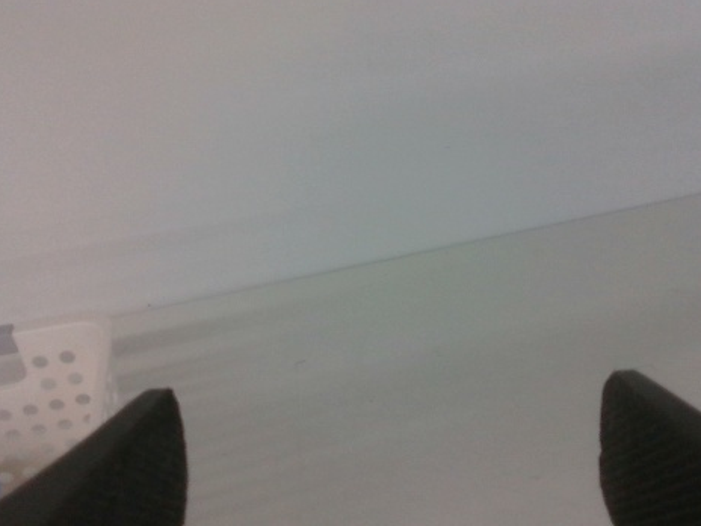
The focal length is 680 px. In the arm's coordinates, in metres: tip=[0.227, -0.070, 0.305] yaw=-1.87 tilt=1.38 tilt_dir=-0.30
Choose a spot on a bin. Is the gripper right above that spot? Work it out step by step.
Bin: at (32, 390)
Spot straight below the gripper: below the picture
Error right in the picture ~ -0.219 m
Error up in the picture ~ 0.224 m
Picture right, in the arm's axes = (cos(yaw), sin(yaw)) = (cos(-1.87), sin(-1.87)) = (-0.295, -0.956)
Picture up, in the arm's axes = (-sin(yaw), cos(yaw)) = (0.956, -0.295)
Move = error right * picture right + error up * picture up = -0.219 * (-0.295, -0.956) + 0.224 * (0.956, -0.295) = (0.279, 0.143) m
New position = tip + move = (0.227, -0.070) + (0.279, 0.143) = (0.506, 0.073) m
Length of the move = sqrt(0.279**2 + 0.143**2) = 0.314 m
Lined up (within 0.02 m)? 0.314 >= 0.02, so no
